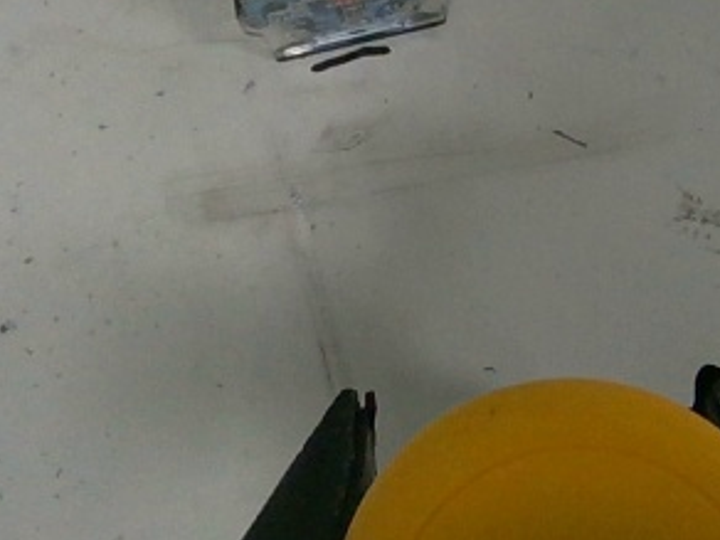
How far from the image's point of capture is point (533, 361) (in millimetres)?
162

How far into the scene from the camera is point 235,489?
16.6 centimetres

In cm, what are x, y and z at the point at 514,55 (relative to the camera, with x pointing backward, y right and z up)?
(-17.4, 2.8, 3.9)

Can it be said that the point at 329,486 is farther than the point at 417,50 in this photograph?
No

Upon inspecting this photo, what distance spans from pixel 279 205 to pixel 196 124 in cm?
2.3

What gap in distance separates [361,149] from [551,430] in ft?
0.346

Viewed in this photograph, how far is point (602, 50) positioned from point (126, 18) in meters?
0.091

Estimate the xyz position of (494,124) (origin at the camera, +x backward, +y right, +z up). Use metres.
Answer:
(-0.172, 0.024, 0.026)

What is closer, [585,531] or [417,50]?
[585,531]

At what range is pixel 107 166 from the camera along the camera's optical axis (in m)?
0.183

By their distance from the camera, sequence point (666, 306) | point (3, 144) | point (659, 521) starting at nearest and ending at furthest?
point (659, 521), point (666, 306), point (3, 144)

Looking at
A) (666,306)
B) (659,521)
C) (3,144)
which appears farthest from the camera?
(3,144)

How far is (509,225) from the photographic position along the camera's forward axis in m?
0.167

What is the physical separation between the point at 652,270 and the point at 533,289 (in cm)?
2.0

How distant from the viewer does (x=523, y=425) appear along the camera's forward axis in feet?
0.253

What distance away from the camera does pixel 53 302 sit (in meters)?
0.179

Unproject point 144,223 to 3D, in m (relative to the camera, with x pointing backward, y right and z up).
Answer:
(-0.179, -0.039, 0.009)

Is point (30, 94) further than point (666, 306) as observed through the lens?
Yes

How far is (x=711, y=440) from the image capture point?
0.077m

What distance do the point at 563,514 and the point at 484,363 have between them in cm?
9.0

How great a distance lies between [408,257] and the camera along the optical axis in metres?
0.169

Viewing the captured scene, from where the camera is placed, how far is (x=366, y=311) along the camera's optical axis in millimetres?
169

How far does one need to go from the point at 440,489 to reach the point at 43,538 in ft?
0.375
